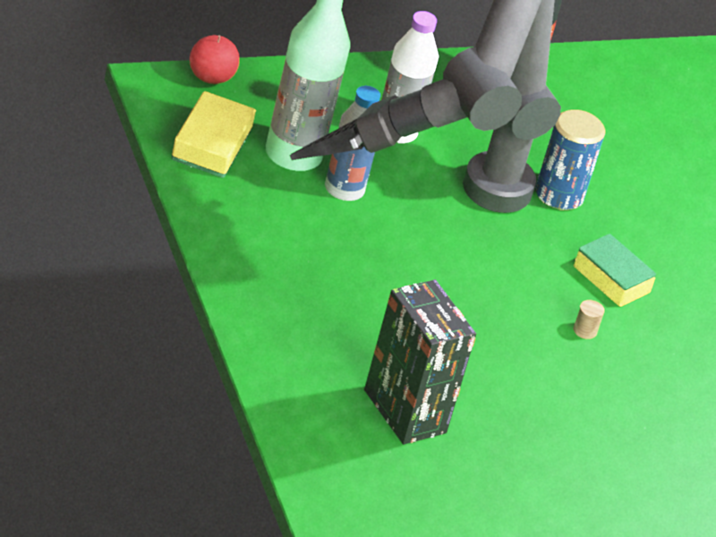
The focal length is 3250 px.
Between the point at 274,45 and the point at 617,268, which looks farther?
the point at 274,45

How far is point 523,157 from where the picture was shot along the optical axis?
4.184m

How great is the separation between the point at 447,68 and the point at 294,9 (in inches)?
77.32

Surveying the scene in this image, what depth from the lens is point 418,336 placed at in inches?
148.69

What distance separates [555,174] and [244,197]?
40.7cm

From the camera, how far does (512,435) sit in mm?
3912

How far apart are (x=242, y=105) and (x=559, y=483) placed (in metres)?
0.707

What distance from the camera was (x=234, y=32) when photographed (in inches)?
227.56

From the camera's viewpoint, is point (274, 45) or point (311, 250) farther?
point (274, 45)

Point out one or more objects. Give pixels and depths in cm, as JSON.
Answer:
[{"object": "cylinder", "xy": [588, 319], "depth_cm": 404.8}, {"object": "can", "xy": [569, 159], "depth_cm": 418.8}]

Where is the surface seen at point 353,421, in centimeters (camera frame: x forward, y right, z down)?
(387.7, -0.6, 18.2)

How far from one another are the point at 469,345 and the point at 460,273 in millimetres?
333

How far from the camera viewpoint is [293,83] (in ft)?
13.519

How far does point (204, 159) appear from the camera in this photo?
163.50 inches

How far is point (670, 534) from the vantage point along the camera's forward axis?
3838 mm

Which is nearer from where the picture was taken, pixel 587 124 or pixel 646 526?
pixel 646 526

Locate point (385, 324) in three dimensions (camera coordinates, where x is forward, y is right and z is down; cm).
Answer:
(384.0, 3.2, 6.6)

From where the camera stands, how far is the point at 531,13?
393.5 cm
